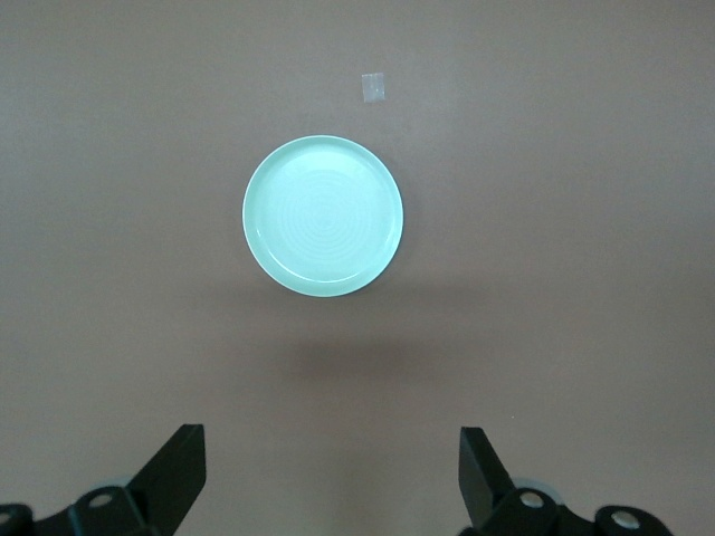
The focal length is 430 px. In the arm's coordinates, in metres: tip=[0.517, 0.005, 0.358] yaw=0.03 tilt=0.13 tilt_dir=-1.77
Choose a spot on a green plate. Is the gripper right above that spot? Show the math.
Green plate: at (321, 201)
Spot straight below the gripper: (361, 261)
Offset right in the picture ≈ -0.045 m
Offset up in the picture ≈ 0.070 m
Picture right, in the arm's axes = (cos(yaw), sin(yaw)) = (cos(0.03), sin(0.03)) = (1.000, 0.030)
Picture up, in the arm's axes = (-sin(yaw), cos(yaw)) = (-0.030, 1.000)
Move = offset right × picture right + offset up × picture up = -0.045 × (1.000, 0.030) + 0.070 × (-0.030, 1.000) = (-0.047, 0.069) m
Target = tip + move = (0.517, 0.005) + (-0.047, 0.069) = (0.470, 0.074) m
Distance to move = √((-0.047)² + 0.069²) = 0.083 m
Lined up (within 0.02 m)? 0.083 ≥ 0.02, so no
